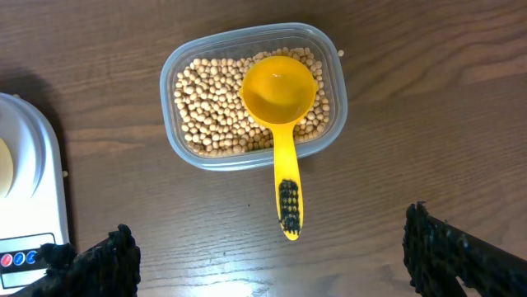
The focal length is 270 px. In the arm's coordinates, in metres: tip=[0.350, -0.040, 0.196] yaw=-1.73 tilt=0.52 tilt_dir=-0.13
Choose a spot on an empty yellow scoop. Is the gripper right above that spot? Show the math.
Empty yellow scoop: at (280, 87)
Where the gripper would land: (263, 195)
Offset right in the image ≈ 0.014 m
Offset up in the image ≈ 0.106 m
Image right, in the arm's axes = (cos(yaw), sin(yaw)) = (cos(-1.73), sin(-1.73)) = (-0.159, -0.987)
Image up, in the arm's axes = (-sin(yaw), cos(yaw)) = (0.987, -0.159)
Move = offset right × image right + offset up × image up = 0.014 × (-0.159, -0.987) + 0.106 × (0.987, -0.159) = (0.102, -0.031) m
New position = tip + move = (0.350, -0.040) + (0.102, -0.031) = (0.452, -0.071) m
Distance to move = √(0.102² + (-0.031)²) = 0.107 m
Lined up (within 0.02 m)? 0.107 ≥ 0.02, so no
